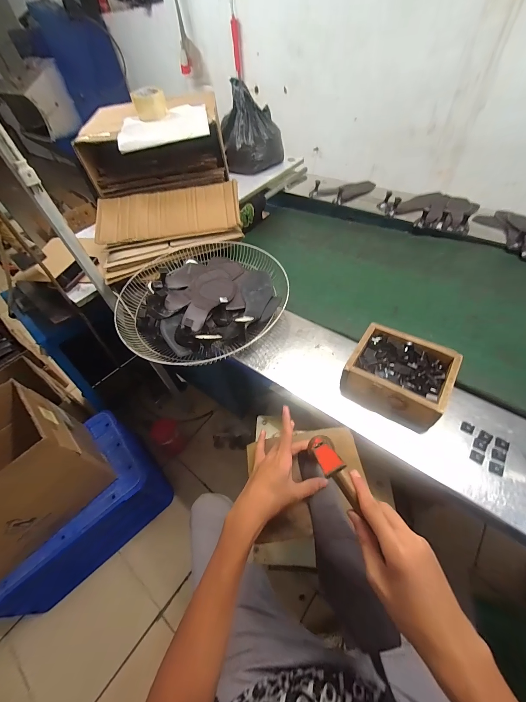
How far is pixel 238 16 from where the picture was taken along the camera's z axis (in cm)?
154.7

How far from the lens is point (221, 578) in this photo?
34.1cm

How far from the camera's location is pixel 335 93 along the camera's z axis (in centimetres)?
157.3

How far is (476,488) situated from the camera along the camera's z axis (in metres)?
0.45

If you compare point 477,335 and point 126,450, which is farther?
point 126,450

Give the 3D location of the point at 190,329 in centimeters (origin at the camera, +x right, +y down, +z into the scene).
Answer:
(-15.6, -4.5, 59.2)

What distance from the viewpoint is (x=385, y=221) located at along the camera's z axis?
3.301ft

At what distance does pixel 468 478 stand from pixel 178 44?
281.9cm

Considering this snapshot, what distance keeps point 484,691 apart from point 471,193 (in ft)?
6.41

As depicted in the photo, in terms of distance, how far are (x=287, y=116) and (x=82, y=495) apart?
2309mm

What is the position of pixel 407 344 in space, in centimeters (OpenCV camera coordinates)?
(29.3, -1.3, 56.0)

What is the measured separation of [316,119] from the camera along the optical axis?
1.72 m

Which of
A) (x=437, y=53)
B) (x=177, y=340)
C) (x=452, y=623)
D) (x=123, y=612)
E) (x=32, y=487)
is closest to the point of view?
(x=452, y=623)

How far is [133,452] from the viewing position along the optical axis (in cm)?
110.5

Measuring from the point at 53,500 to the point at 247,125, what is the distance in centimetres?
152.1

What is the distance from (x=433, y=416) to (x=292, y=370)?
11.13 inches

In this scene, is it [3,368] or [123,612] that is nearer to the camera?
[123,612]

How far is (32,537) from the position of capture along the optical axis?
83.5 cm

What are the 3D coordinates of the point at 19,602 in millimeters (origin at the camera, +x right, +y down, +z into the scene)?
(-784, 807, 888)

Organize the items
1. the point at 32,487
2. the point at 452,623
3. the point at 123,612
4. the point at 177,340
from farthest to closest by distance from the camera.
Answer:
the point at 123,612
the point at 32,487
the point at 177,340
the point at 452,623

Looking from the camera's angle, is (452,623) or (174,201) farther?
(174,201)

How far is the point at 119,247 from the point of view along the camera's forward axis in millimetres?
862

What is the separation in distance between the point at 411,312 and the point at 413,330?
0.161ft
